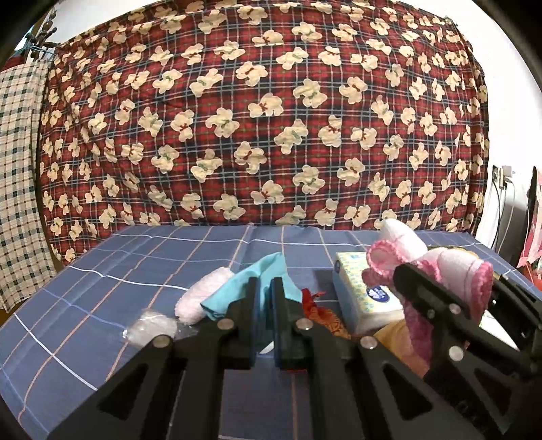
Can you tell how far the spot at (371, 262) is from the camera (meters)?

~0.13 meters.

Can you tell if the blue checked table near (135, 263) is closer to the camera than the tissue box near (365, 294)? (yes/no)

No.

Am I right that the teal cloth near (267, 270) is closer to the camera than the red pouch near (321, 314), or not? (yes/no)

Yes.

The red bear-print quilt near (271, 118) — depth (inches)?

~16 inches.

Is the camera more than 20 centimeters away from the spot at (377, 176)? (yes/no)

Yes.

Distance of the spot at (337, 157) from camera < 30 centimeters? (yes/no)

No.

